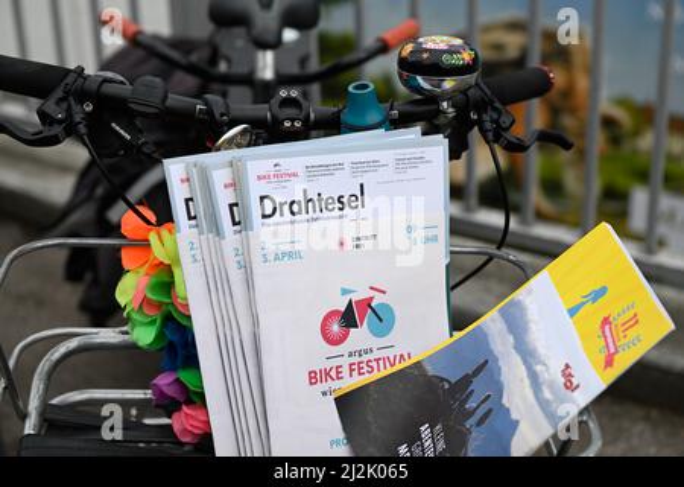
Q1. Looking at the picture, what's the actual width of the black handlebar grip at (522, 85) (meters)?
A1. 0.03 m

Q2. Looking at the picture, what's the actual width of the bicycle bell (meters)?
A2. 0.08 m

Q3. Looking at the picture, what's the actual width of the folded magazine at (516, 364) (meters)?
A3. 0.13 m

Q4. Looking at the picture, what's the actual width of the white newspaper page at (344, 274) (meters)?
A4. 0.20 m

